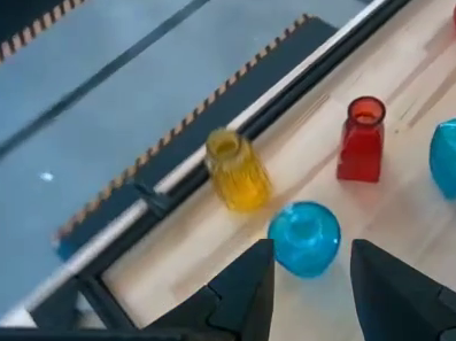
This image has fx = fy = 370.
<question>Quick check: width of the red vase at (362, 149)?</question>
<answer>roughly 4.2 centimetres</answer>
<question>How wide is the yellow vase at (241, 183) where the fingers would close on it?</question>
<answer>roughly 5.4 centimetres</answer>
<question>What's the distance from my viewpoint to the red vase at (362, 149)?</question>
<answer>roughly 39.9 centimetres</answer>
